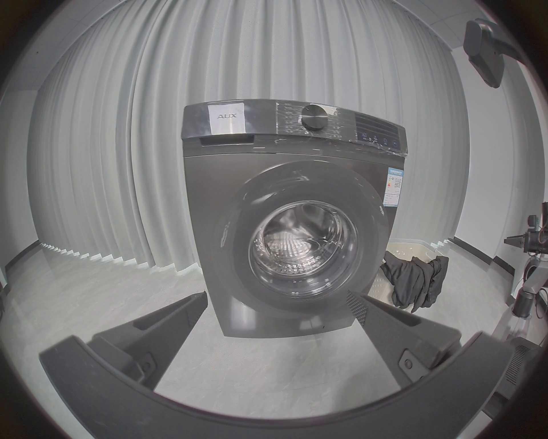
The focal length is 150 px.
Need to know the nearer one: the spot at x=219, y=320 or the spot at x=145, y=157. The spot at x=219, y=320 is nearer.
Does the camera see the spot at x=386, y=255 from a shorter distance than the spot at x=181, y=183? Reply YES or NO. YES.
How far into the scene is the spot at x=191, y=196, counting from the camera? Somewhere near 33.1 cm.
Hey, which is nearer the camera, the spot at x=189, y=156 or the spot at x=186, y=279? The spot at x=189, y=156 is the nearer one.
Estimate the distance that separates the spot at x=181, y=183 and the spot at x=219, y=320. ~77.9 cm
